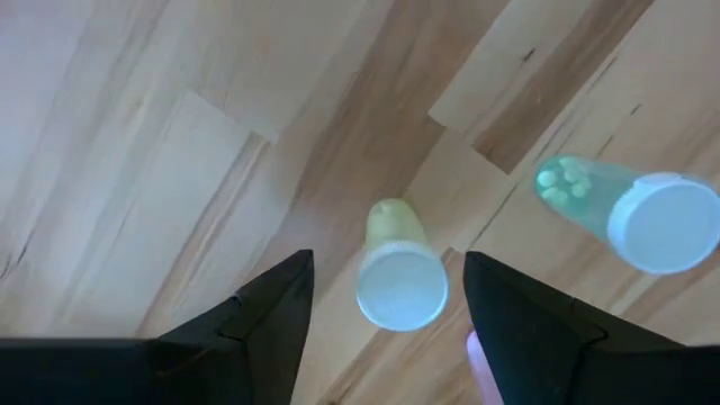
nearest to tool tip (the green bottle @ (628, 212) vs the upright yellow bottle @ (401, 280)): The upright yellow bottle
